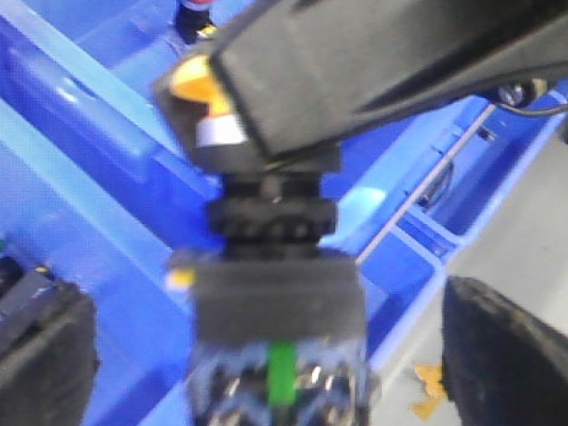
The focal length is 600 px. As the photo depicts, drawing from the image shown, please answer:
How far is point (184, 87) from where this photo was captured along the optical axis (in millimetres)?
125

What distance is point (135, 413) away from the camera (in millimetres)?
383

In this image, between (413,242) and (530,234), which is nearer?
(413,242)

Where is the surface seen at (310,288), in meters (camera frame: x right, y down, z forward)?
(0.005, 0.014, 0.115)

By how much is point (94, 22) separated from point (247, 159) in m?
0.459

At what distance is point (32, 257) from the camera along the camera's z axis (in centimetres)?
39.8

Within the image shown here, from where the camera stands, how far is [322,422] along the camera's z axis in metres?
0.121

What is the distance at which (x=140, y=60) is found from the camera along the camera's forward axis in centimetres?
52.4

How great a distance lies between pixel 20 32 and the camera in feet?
1.037

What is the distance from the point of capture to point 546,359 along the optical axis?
8.5 cm

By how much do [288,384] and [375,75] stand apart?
61 mm

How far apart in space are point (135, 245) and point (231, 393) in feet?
0.524

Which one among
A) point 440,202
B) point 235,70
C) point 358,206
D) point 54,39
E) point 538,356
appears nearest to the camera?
point 538,356

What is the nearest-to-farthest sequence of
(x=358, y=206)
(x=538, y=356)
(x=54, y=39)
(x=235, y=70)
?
(x=538, y=356) → (x=235, y=70) → (x=358, y=206) → (x=54, y=39)

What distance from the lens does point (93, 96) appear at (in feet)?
1.032

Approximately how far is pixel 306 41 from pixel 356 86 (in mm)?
12

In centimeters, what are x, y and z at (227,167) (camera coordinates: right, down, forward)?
(-1.2, -0.9, 12.1)

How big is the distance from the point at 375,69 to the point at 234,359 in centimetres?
6.0

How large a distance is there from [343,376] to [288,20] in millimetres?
68

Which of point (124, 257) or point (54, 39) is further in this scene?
point (54, 39)

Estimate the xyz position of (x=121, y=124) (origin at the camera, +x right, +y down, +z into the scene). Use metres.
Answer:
(-0.086, -0.047, 0.314)

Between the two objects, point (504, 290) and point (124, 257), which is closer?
point (124, 257)

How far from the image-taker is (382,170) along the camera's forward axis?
310 millimetres
